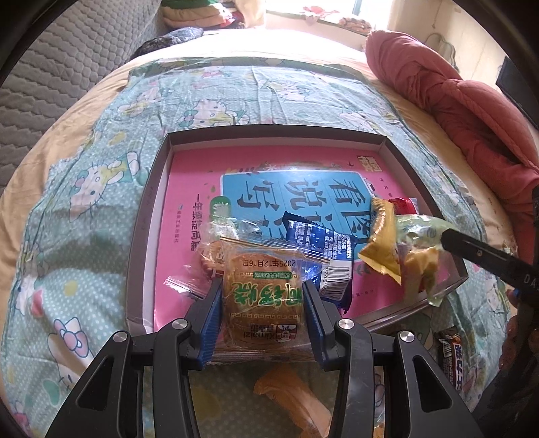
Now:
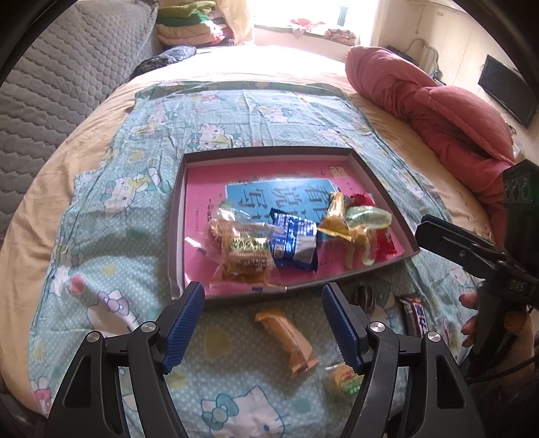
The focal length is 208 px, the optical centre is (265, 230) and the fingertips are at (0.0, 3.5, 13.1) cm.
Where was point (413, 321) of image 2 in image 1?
[450, 367]
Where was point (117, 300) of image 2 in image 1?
[75, 333]
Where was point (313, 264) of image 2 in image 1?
[344, 301]
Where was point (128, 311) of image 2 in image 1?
[87, 351]
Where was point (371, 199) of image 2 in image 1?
[413, 203]
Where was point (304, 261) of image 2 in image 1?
[333, 298]
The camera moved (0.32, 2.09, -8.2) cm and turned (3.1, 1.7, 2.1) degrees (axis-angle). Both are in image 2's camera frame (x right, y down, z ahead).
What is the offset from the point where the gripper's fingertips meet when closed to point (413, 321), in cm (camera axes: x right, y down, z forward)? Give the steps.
Same point in image 1: (450, 367)
Lens distortion: too large to triangulate
Depth: about 18.3 cm
Right of the camera: about 17.5 cm
Down from the camera: about 10.7 cm
Offset = (right, down, depth) - fingertips = (17.5, 10.7, 18.3) - (0.0, 3.5, 13.1) = (17.5, 7.2, 5.2) cm
Between the fingers? no
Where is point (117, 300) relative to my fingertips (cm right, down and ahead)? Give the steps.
Same point in image 1: (75, 333)
Lens distortion: too large to triangulate
Depth: about 17.2 cm
Right of the camera: about -15.7 cm
Down from the camera: about 7.4 cm
Offset = (right, down, depth) - fingertips = (-15.7, 7.4, 17.2) - (0.0, 3.5, 13.1) = (-15.7, 3.9, 4.1) cm
Between the fingers? no
